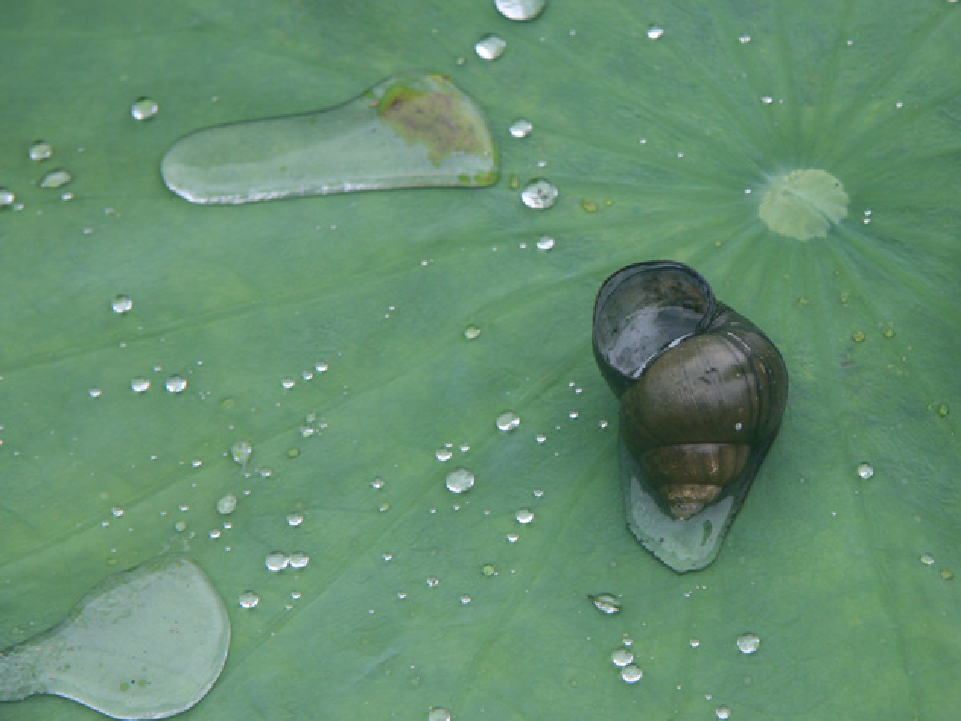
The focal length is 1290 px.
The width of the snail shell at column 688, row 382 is 31 millimeters.
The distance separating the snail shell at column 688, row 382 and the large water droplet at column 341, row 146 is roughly 91 millimeters.
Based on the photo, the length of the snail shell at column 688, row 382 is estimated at 45 millimeters.
